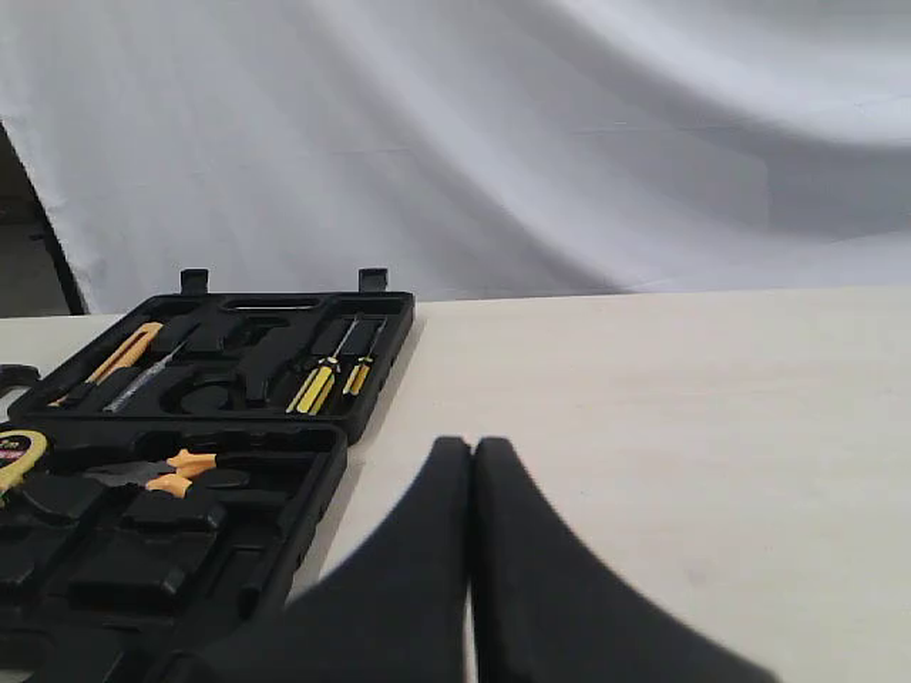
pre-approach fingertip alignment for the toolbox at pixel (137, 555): left: 172 mm, down: 185 mm
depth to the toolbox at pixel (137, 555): 386 mm
